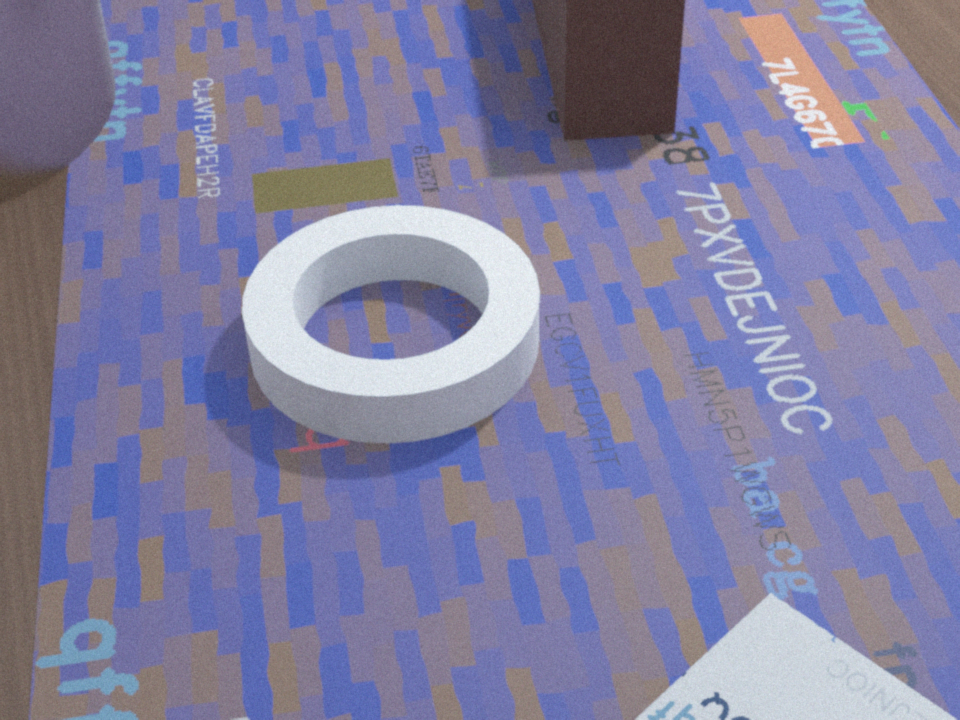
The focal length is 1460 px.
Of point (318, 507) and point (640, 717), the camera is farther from point (318, 507).
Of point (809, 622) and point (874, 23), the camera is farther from point (874, 23).
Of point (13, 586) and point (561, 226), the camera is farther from point (561, 226).
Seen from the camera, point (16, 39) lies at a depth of 24.3 inches.
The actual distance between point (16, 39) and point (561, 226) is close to 9.6 inches.
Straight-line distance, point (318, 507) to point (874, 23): 16.5 inches.
